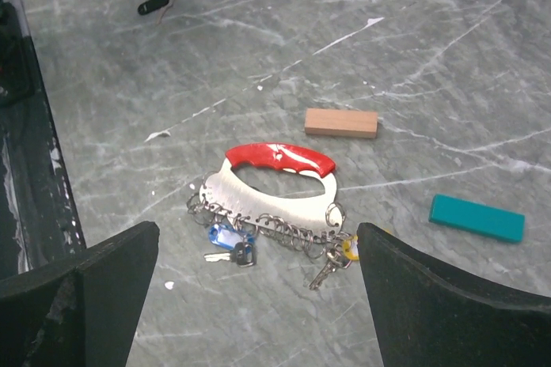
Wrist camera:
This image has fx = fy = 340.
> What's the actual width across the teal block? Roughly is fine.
~0.03 meters
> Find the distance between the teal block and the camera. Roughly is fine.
~0.31 meters
